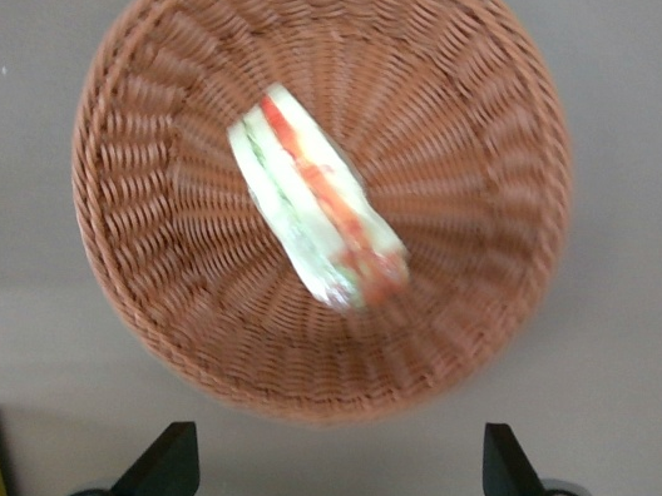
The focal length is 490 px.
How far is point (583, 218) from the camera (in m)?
0.34
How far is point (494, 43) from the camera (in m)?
0.27
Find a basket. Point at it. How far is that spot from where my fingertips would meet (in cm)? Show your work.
Where the fingertips would meet: pixel (344, 430), depth: about 16.3 cm
Basket: pixel (409, 62), depth: about 30.5 cm
Ahead = object depth - fingertip depth = 30.5 - 16.3 = 14.2 cm
Right of the fingertips: about 3.0 cm
Down from the fingertips: about -18.6 cm
Total distance = sqrt(ahead^2 + right^2 + down^2) = sqrt(14.2^2 + 3.0^2 + (-18.6)^2) = 23.6 cm
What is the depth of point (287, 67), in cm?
30.8
